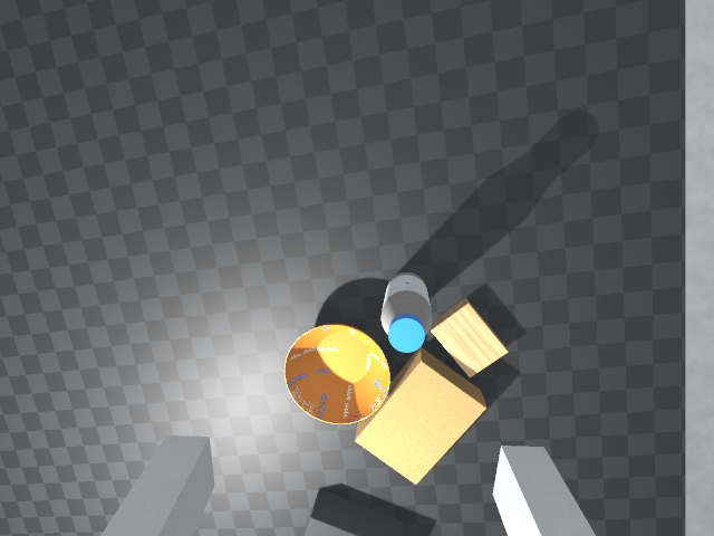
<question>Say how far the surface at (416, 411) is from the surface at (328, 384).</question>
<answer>about 113 mm</answer>
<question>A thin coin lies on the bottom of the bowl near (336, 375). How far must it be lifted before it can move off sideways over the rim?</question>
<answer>about 45 mm</answer>
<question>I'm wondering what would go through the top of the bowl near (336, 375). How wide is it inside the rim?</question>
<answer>about 118 mm</answer>
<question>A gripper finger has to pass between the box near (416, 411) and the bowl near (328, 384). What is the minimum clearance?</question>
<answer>about 7 mm</answer>
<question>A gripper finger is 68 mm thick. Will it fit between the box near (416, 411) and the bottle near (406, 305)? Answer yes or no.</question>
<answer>no</answer>
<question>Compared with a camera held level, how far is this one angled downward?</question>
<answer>about 77 degrees</answer>
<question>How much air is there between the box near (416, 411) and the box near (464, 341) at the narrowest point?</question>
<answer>about 10 mm</answer>
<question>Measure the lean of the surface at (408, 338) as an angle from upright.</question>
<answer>about 90 degrees</answer>
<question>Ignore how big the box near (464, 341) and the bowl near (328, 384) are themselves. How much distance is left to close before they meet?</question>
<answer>about 59 mm</answer>
